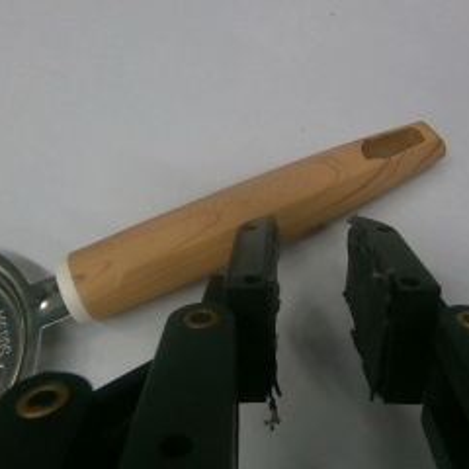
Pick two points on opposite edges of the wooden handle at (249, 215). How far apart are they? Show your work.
Physical size ~ 12.0 cm
Endpoints: (63, 296), (436, 136)
Apparent size = sqrt((436 - 63)**2 + (296 - 136)**2) = 406 px
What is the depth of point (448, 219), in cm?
13.7
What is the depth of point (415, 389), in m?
0.08
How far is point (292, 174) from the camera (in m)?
0.13
